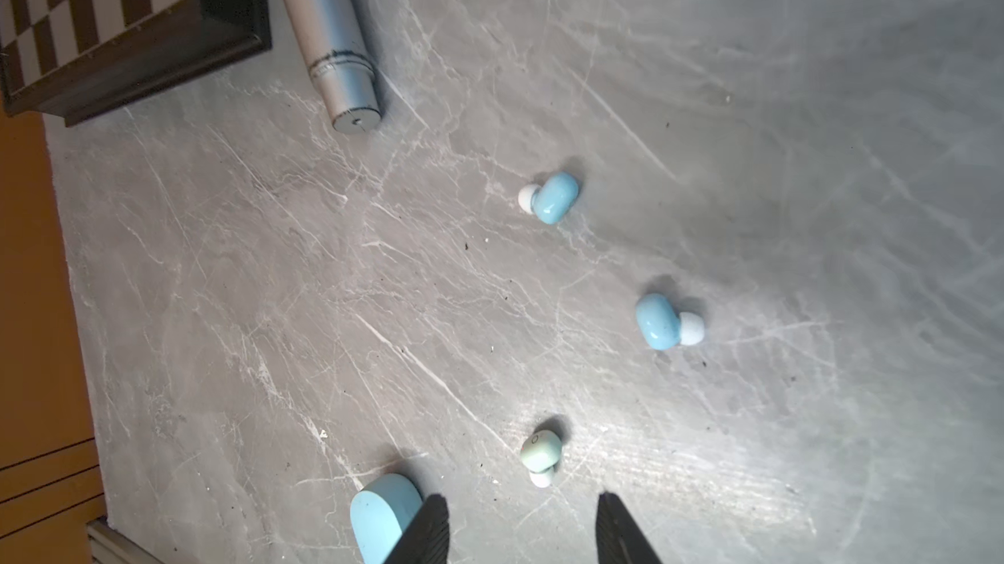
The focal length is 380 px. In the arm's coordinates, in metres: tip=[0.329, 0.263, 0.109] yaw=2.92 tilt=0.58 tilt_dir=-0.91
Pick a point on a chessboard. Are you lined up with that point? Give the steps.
Chessboard: at (98, 30)
Going straight down, the gripper lands at: (607, 388)
Gap right in the picture ≈ -0.336 m
Gap up in the picture ≈ 0.198 m
Picture right, in the arm's axes = (cos(yaw), sin(yaw)) = (cos(2.92), sin(2.92)) = (-0.976, 0.220)
Picture up, in the arm's axes = (-sin(yaw), cos(yaw)) = (-0.220, -0.976)
Move = gap right * picture right + gap up * picture up = -0.336 * (-0.976, 0.220) + 0.198 * (-0.220, -0.976) = (0.284, -0.267) m
New position = tip + move = (0.329, 0.263) + (0.284, -0.267) = (0.613, -0.004) m
Length of the move = sqrt(0.284^2 + (-0.267)^2) = 0.390 m
Lined up (within 0.02 m)? 0.390 >= 0.02, so no
